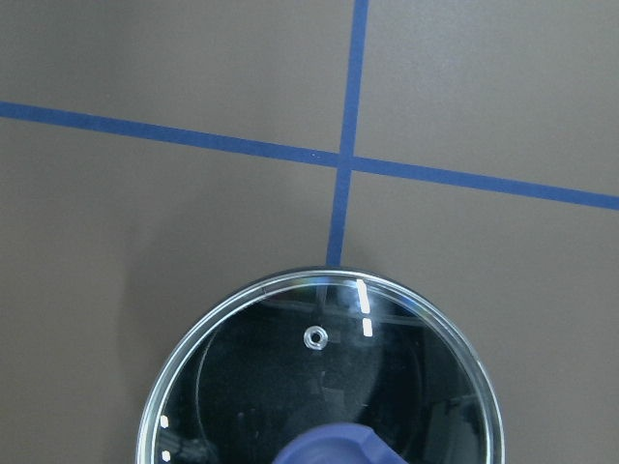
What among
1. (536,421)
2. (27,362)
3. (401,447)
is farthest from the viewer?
(536,421)

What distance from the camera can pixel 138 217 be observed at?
0.972ft

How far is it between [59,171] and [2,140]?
1.62 inches

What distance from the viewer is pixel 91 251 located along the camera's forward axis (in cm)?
29.3

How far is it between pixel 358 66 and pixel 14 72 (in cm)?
22.9

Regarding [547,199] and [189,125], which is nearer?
[189,125]

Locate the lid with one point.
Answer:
(289,387)

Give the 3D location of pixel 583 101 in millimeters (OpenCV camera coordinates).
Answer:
(202, -98, 330)

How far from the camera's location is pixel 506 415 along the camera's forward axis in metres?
0.316

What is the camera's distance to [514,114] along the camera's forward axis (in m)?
0.324

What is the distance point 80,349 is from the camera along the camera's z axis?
289 mm

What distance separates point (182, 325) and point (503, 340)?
0.223 metres

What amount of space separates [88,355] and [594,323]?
351 millimetres

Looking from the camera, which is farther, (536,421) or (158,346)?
(536,421)

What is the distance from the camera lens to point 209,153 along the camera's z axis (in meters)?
0.303

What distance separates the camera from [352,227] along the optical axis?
310 millimetres

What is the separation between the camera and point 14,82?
0.292m

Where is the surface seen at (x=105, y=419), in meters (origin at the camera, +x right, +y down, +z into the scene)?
(-0.131, 0.120, 0.289)
